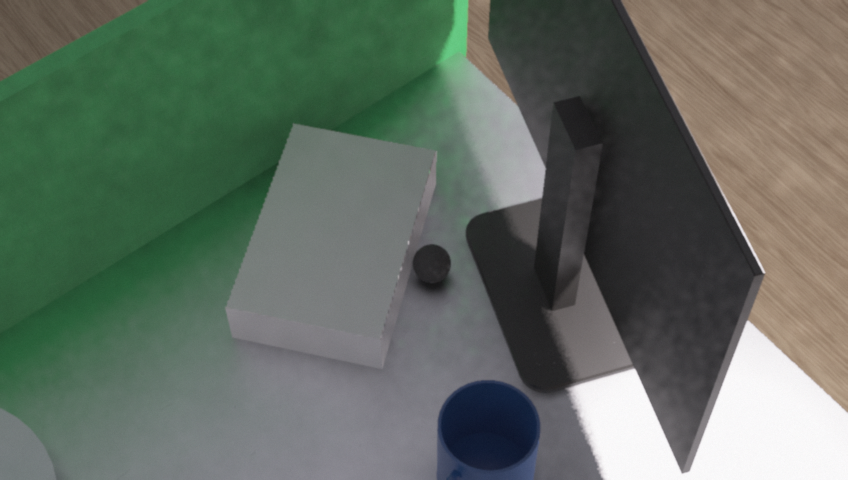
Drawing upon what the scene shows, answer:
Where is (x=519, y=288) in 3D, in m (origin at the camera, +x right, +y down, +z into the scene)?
(0.098, 0.050, 1.428)

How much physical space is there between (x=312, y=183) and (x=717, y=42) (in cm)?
125.3

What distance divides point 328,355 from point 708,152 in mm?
1143

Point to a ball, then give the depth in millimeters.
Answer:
[431,263], 1413 millimeters

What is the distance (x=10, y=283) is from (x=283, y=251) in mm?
269

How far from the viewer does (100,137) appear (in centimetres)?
130.7

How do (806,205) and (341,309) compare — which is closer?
(341,309)

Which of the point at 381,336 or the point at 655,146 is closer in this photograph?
the point at 655,146

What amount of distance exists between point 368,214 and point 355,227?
0.067ft

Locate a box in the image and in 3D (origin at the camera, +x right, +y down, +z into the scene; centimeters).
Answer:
(333, 246), at (-9.1, 0.7, 139.7)

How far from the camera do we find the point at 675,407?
1185 millimetres

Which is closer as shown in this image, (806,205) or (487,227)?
(487,227)

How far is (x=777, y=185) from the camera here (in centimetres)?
230.4

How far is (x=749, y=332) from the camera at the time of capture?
141.0 cm

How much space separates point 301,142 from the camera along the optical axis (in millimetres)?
1470

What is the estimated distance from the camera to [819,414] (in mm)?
1359

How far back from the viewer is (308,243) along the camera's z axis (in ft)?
4.590

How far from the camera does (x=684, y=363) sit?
3.716 feet

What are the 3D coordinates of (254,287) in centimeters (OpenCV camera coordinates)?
(-16.7, 4.7, 137.1)
